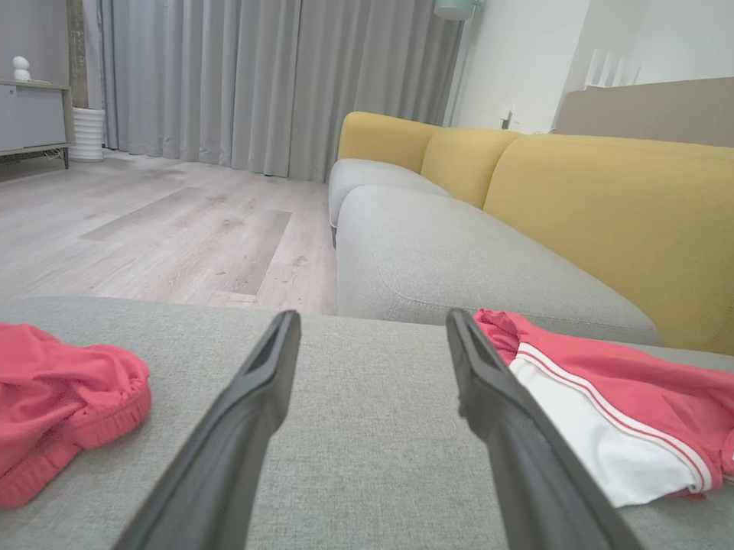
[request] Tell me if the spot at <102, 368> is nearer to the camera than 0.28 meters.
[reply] yes
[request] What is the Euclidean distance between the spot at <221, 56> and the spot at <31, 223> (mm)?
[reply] 2419 millimeters
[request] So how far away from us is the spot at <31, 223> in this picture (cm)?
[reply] 146.9 centimeters
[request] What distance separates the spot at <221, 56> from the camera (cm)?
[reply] 322.8 centimeters
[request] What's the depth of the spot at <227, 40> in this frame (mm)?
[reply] 3190 millimeters
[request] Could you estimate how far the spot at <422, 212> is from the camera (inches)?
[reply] 43.3 inches
